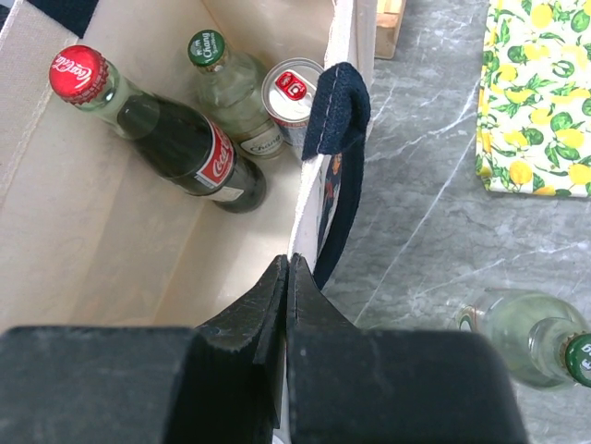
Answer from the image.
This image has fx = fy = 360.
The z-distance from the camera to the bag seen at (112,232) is 26.9 centimetres.
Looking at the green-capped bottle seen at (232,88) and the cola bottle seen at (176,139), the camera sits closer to the cola bottle.
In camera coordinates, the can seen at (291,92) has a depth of 26.9 centimetres.
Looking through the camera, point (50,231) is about 21.7 centimetres away.
